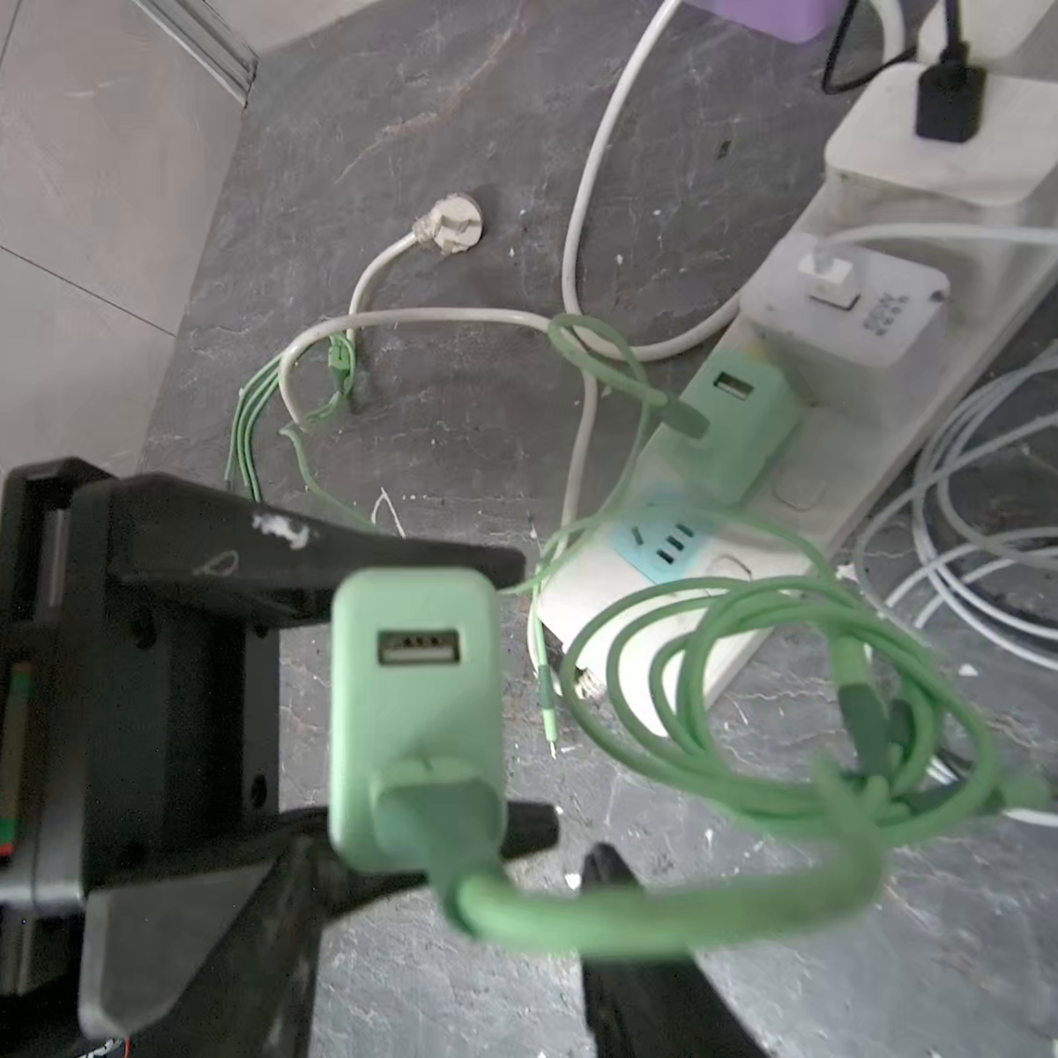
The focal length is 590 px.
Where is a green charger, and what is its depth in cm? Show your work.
Position in the image: (414, 697)
Opposite edges: (331, 734), (502, 734)
Size in pixels = 502 - 331 = 171 px
True size ≈ 2.5 cm
Depth = focal length · true size / size in pixels = 590 · 2.5 / 171 = 8.6 cm
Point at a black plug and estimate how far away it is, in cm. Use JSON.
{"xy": [946, 100], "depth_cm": 15.3}
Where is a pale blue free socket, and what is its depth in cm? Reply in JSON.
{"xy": [666, 545], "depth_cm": 24.2}
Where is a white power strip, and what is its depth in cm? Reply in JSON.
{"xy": [831, 495], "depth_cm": 21.1}
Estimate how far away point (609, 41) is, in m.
0.346
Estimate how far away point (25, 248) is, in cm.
56.5
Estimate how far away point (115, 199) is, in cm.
61.2
